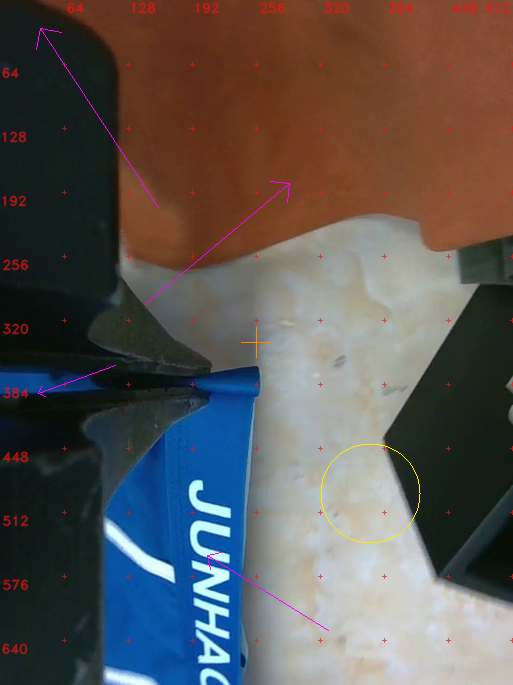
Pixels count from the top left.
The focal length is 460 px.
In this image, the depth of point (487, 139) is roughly 10.6 centimetres.
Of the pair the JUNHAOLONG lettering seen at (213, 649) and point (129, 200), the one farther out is the JUNHAOLONG lettering seen at (213, 649).
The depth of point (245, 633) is 24.1 centimetres.
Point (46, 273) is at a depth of 3.2 centimetres.
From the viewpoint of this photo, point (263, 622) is 23.8 centimetres away.
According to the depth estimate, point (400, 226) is 16.7 centimetres from the camera.
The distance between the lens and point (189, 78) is 12.4 centimetres.
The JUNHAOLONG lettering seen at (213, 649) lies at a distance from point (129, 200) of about 19.2 centimetres.
